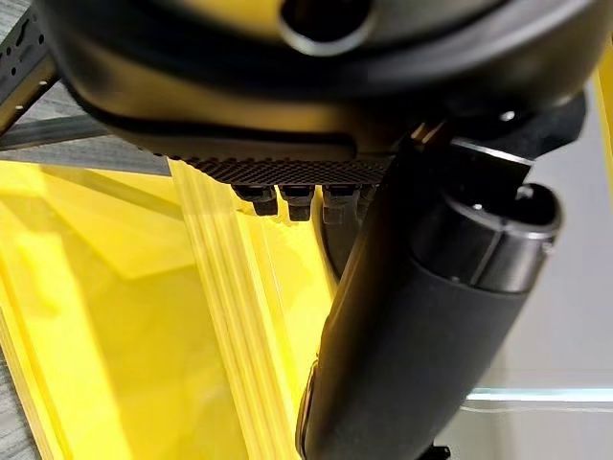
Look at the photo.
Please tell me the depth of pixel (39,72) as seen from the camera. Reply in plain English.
Pixel (39,72) has a depth from the camera of 26.3 centimeters.
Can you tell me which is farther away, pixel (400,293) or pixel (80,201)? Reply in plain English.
Looking at pixel (400,293) and pixel (80,201), the one further back is pixel (80,201).
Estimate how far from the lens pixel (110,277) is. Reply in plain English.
In this image, the depth of pixel (110,277) is roughly 47.7 centimeters.
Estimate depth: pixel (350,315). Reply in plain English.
Relative to the camera, pixel (350,315) sits at a depth of 6.2 centimeters.
